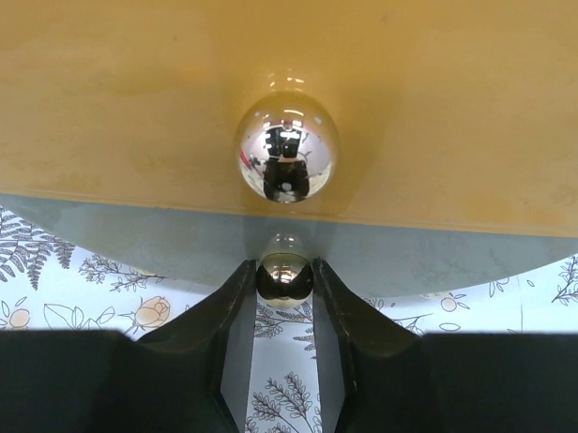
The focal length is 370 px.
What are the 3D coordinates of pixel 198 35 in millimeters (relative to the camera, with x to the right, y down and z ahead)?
(-19, -38, 77)

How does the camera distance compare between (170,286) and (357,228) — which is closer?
(357,228)

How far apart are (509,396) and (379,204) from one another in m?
0.087

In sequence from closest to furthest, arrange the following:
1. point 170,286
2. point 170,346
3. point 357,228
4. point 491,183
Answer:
1. point 170,346
2. point 491,183
3. point 357,228
4. point 170,286

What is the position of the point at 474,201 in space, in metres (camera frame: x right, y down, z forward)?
(0.055, -0.004, 0.109)

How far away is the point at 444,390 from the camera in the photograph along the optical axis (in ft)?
0.100

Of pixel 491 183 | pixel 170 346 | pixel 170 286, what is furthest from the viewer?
pixel 170 286

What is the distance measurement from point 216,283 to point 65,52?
0.118 m

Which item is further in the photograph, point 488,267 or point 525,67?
point 488,267

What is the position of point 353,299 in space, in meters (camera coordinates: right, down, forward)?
(0.018, 0.023, 0.101)

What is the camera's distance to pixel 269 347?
7.63 inches

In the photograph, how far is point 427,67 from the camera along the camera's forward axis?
7.8cm

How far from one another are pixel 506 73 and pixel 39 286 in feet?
0.776

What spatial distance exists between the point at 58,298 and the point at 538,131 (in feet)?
0.755

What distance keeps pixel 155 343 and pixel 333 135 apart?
5.8cm

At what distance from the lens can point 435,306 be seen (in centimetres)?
20.4

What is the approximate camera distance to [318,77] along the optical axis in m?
0.082

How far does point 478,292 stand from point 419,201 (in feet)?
0.418

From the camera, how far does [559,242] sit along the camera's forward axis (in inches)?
4.88

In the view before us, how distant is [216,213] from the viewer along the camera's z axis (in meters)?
0.127

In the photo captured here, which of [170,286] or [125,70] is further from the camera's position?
[170,286]

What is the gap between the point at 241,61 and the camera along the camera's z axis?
0.265ft

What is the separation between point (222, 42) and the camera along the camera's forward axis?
0.255 feet
